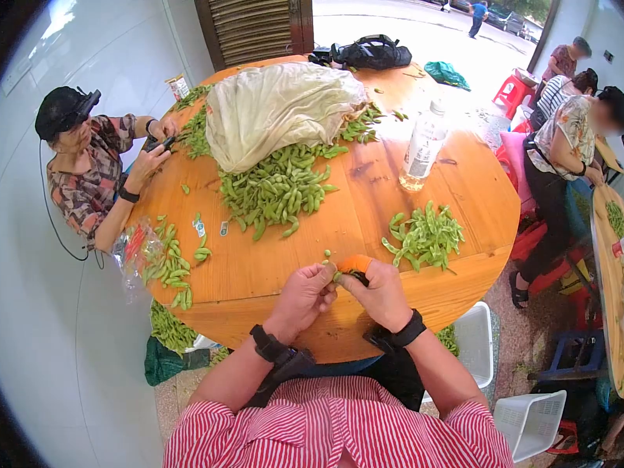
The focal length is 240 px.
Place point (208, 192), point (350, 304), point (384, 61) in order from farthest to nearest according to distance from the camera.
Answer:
point (384, 61), point (208, 192), point (350, 304)

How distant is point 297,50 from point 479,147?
1.98m

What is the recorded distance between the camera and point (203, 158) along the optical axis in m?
0.58

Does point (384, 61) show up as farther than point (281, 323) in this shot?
Yes

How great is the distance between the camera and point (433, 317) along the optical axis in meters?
0.38

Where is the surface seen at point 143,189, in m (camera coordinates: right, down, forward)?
(-0.493, -0.126, 0.561)

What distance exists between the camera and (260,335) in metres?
0.32

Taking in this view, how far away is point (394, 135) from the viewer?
57.3 centimetres

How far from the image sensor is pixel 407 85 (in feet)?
2.27

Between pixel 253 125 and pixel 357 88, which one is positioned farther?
pixel 357 88

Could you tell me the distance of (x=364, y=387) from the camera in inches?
14.98

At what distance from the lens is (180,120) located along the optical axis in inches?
27.96

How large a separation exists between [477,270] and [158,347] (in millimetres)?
1229

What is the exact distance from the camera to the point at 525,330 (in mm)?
922

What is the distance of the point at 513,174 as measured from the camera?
0.89 metres

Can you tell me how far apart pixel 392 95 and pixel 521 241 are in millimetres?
1078

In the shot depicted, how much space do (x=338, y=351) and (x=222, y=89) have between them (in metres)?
0.66

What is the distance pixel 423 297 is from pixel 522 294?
1.18 meters

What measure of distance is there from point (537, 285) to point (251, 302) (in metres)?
1.51

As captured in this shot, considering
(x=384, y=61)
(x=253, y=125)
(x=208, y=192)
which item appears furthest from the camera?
(x=384, y=61)

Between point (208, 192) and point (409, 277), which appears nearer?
point (409, 277)

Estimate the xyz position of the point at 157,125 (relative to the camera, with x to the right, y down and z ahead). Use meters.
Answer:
(-0.475, -0.323, 0.559)

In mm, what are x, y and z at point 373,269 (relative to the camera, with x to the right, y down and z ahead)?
(83, 48, 315)
